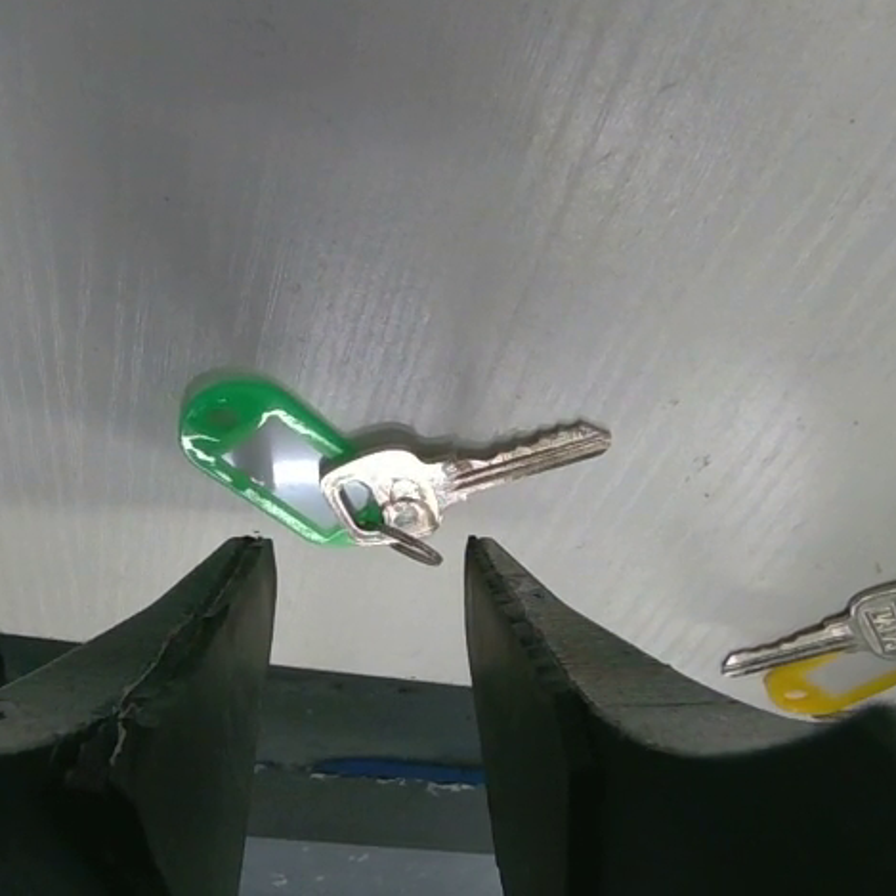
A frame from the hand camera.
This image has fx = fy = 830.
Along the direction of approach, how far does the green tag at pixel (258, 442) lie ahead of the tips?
14 mm
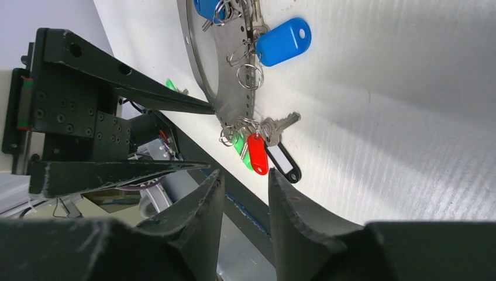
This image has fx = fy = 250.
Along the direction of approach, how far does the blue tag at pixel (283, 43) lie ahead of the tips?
74 mm
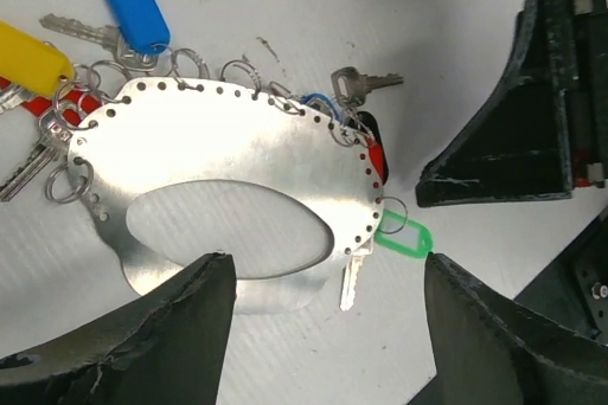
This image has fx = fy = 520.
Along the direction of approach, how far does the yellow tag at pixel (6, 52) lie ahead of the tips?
115 mm
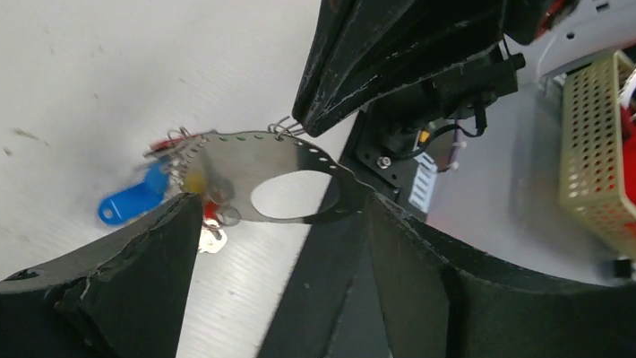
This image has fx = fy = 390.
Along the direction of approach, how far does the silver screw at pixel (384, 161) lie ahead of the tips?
177 mm
